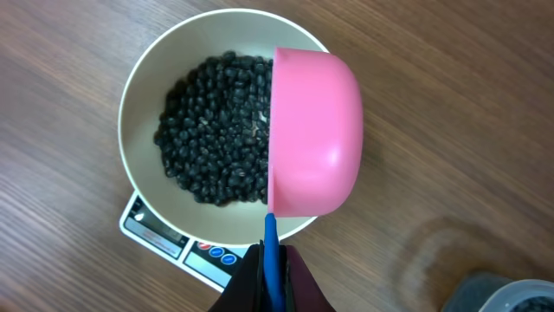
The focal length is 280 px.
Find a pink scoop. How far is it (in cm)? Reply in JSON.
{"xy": [316, 126], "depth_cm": 10.5}
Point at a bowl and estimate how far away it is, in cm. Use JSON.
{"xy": [245, 30], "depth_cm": 21.7}
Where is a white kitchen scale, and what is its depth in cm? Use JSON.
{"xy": [209, 261], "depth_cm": 28.7}
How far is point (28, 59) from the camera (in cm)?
30.3
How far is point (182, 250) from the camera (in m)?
0.288
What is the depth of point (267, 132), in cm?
25.0
